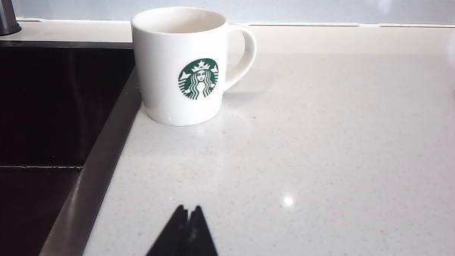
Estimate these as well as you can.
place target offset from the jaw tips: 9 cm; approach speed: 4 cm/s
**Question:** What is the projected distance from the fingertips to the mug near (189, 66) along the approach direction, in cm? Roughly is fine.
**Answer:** 18

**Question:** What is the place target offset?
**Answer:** 9 cm

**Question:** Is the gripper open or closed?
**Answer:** The gripper looks closed, with its tips close together.

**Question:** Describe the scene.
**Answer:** A white mug with a round green logo stands on a pale speckled countertop. To the left is a dark recessed area with a dark rim, which looks like a sink. Dark gripper tips show at the bottom edge, and a light spot reflects off the counter.

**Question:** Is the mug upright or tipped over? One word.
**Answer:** Upright

